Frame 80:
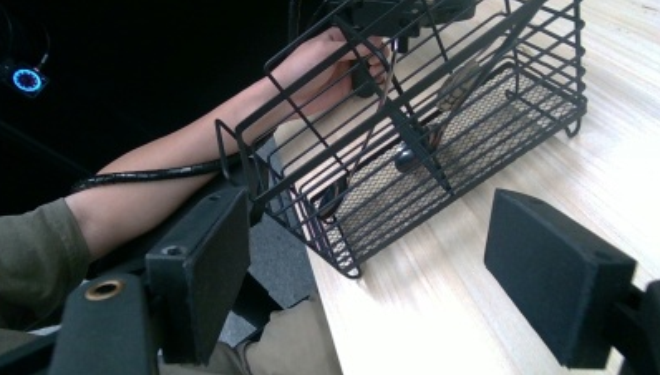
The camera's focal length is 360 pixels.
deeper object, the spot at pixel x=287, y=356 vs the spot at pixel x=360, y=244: spot at pixel x=287, y=356
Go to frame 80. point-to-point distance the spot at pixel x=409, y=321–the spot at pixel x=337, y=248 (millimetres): 84
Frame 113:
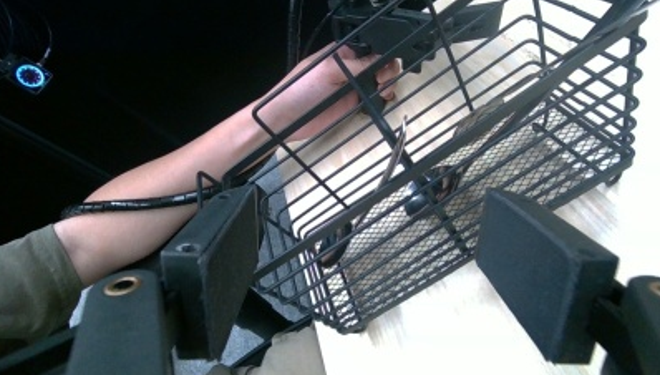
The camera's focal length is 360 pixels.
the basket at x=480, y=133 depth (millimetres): 142
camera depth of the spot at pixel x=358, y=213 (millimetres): 153
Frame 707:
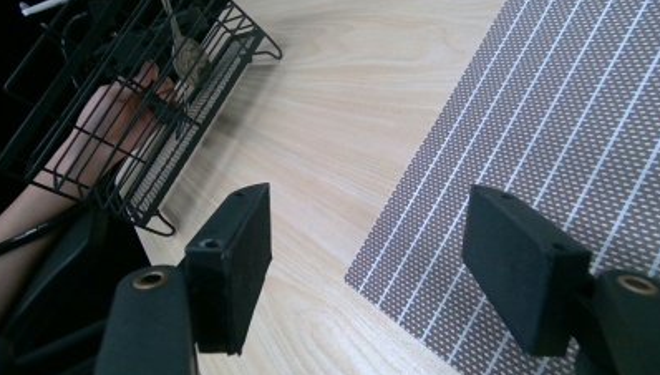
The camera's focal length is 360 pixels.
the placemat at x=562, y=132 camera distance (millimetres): 140
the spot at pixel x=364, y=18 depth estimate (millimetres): 278
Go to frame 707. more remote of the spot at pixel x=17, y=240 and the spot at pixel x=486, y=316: spot at pixel x=17, y=240
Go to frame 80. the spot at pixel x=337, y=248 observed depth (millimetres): 303
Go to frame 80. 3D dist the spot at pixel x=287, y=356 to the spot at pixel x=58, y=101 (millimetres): 1041
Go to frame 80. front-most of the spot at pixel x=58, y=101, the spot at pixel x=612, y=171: spot at pixel x=612, y=171
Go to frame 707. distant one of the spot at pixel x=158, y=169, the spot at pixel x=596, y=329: spot at pixel x=158, y=169
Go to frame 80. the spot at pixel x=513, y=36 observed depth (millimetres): 196
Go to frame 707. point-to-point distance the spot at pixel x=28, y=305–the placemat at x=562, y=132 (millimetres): 491
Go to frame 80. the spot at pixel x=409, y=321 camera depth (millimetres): 250
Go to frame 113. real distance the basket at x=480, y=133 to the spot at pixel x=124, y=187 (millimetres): 329
